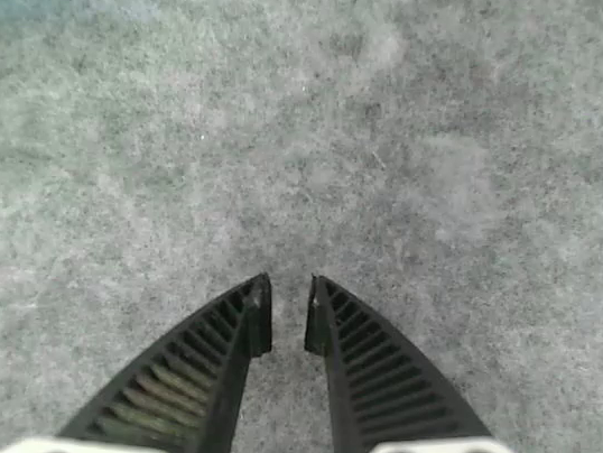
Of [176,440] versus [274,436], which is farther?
[274,436]

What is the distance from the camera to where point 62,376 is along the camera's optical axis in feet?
0.431

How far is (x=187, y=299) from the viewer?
134 millimetres

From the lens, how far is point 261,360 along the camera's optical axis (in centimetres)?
13.4

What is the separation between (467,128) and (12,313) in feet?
0.431

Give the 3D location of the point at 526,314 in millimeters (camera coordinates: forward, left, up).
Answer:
(141, -63, -25)

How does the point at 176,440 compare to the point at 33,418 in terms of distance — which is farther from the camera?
the point at 33,418

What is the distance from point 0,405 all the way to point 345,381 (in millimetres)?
93

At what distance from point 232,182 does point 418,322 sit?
6.4 cm

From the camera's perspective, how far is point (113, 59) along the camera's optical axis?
138mm

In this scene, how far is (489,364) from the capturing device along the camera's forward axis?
0.139 meters

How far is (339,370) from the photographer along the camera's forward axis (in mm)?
96

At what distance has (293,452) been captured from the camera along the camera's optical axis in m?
0.133

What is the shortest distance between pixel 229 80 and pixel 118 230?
0.166 feet

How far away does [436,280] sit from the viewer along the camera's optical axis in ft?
0.458

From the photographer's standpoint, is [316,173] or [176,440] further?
[316,173]

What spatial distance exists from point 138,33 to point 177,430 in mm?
106

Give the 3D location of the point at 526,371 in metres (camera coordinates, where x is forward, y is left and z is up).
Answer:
(0.140, -0.062, -0.040)

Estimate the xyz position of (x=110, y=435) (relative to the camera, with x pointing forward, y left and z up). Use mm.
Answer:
(79, 29, -32)

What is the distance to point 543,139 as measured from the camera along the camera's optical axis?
145 mm

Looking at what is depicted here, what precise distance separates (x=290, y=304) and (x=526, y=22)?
0.107 m
